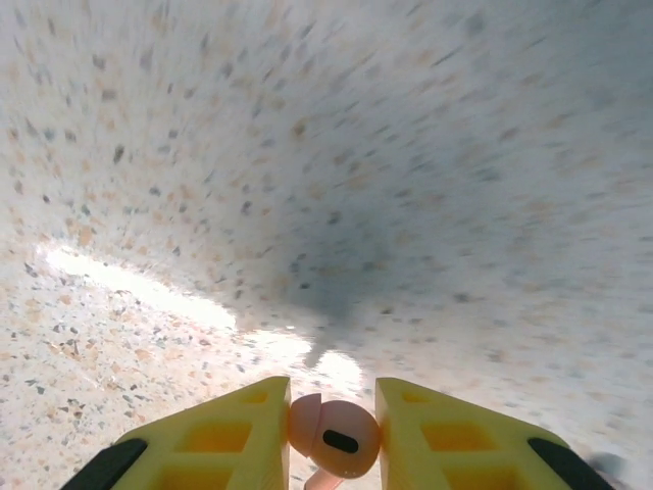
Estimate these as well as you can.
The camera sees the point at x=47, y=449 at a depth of 123 mm.
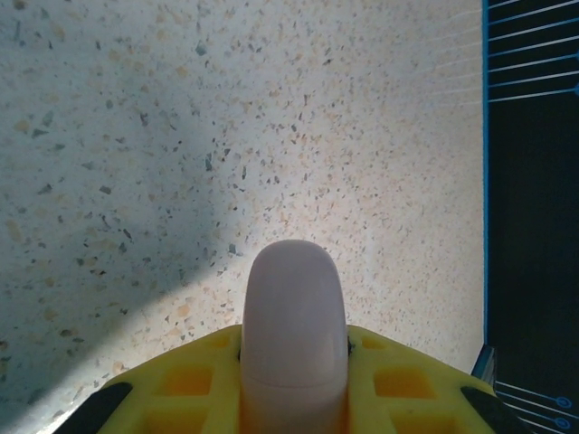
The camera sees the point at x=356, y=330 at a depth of 85 mm.
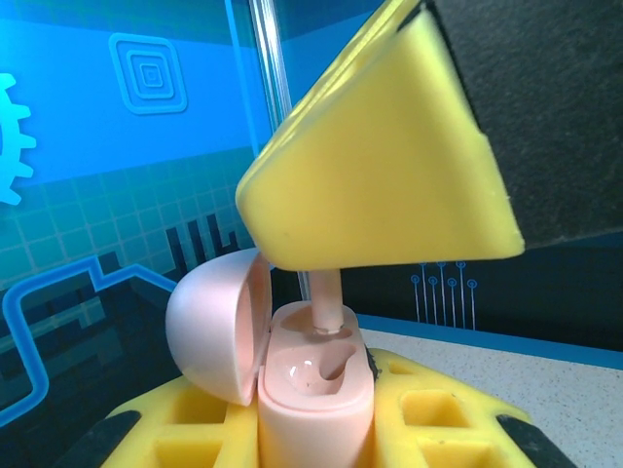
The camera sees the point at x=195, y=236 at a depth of 658 mm.
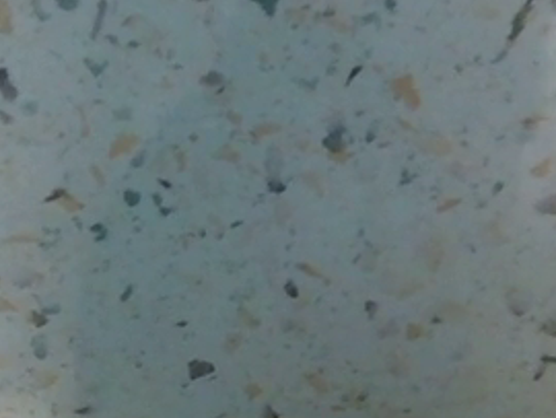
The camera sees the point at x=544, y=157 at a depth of 78 mm.
